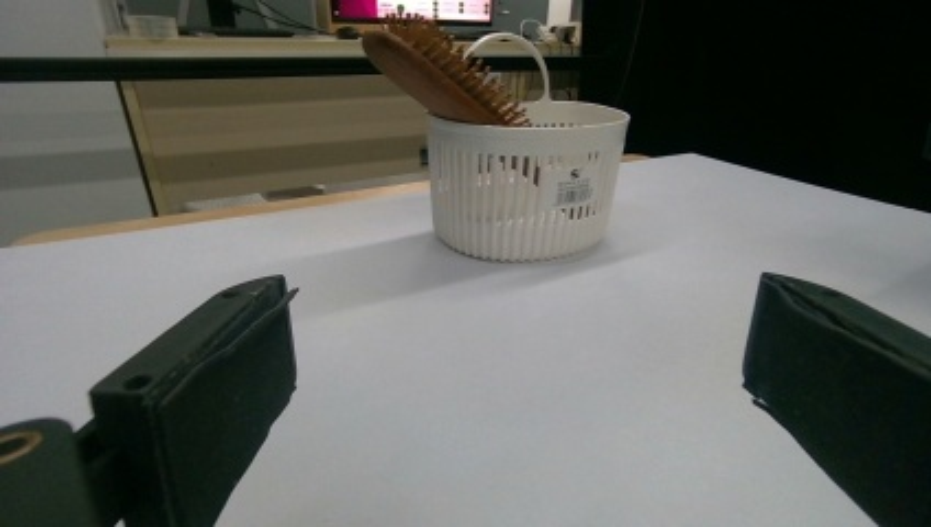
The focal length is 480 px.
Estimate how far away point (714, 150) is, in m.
1.470
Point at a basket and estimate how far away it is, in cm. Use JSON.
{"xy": [521, 178], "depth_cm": 32.5}
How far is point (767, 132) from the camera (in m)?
1.324
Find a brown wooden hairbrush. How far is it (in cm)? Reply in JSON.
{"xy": [411, 51], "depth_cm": 27.7}
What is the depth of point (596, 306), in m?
0.306
